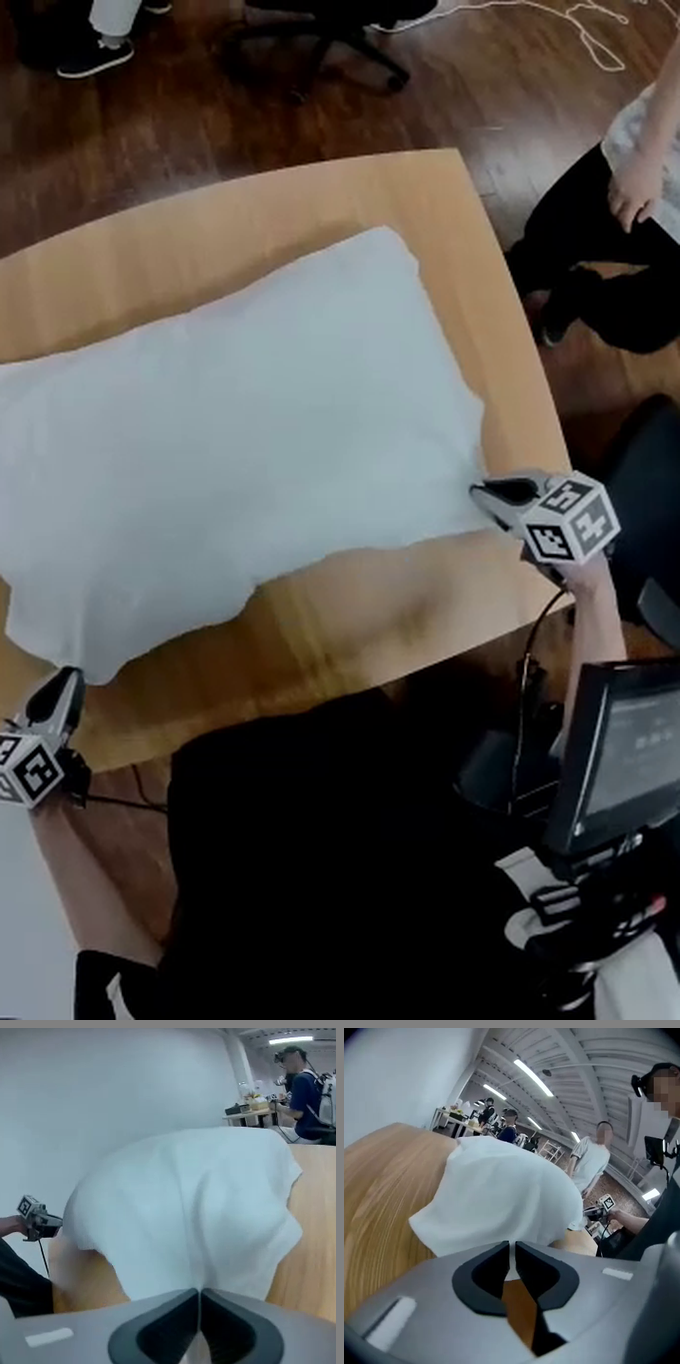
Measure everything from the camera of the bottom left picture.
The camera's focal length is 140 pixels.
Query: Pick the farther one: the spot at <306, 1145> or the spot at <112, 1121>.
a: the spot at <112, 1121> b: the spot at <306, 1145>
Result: a
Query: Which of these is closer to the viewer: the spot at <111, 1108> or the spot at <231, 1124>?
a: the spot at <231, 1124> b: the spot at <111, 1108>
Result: b
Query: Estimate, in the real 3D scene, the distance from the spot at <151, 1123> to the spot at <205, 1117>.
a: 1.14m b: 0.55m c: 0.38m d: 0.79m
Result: a
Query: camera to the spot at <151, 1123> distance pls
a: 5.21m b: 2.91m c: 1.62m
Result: c
